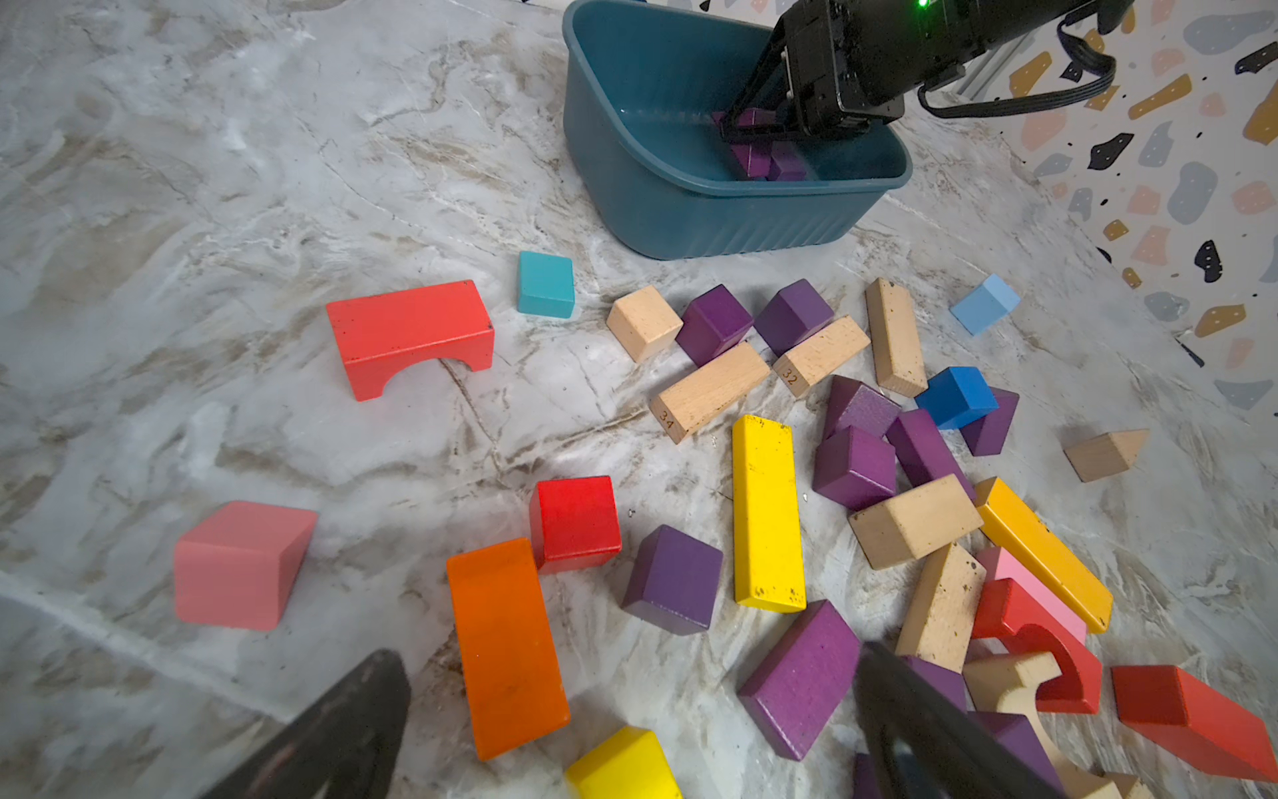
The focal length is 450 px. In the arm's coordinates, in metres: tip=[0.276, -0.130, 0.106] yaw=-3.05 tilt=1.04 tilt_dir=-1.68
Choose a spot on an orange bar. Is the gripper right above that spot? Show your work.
Orange bar: pixel (506, 644)
Where the gripper would land: (557, 678)
Gap right in the picture: about -0.023 m
Gap up in the picture: about 0.008 m
Picture right, in the arm's axes = (cos(yaw), sin(yaw)) = (cos(-3.05), sin(-3.05)) = (-0.996, -0.091)
Picture up, in the arm's axes = (-sin(yaw), cos(yaw)) = (0.091, -0.996)
Move = gap right * picture right + gap up * picture up = -0.023 * (-0.996, -0.091) + 0.008 * (0.091, -0.996) = (0.024, -0.006) m
New position = tip + move = (0.276, -0.130) + (0.024, -0.006) = (0.300, -0.136) m
Length of the move = sqrt(0.024^2 + (-0.006)^2) = 0.025 m
Lined up (within 0.02 m)? 0.025 >= 0.02, so no
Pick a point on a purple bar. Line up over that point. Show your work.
Purple bar: pixel (801, 677)
Where the gripper would land: (557, 678)
Gap right in the picture: about 0.099 m
Gap up in the picture: about 0.000 m
Picture right, in the arm's axes = (cos(yaw), sin(yaw)) = (cos(-3.05), sin(-3.05)) = (-0.996, -0.091)
Picture up, in the arm's axes = (-sin(yaw), cos(yaw)) = (0.091, -0.996)
Move = gap right * picture right + gap up * picture up = 0.099 * (-0.996, -0.091) + 0.000 * (0.091, -0.996) = (-0.099, -0.009) m
New position = tip + move = (0.276, -0.130) + (-0.099, -0.009) = (0.177, -0.139) m
Length of the move = sqrt((-0.099)^2 + (-0.009)^2) = 0.099 m
Lined up to begin with (within 0.02 m)? 0.099 >= 0.02, so no
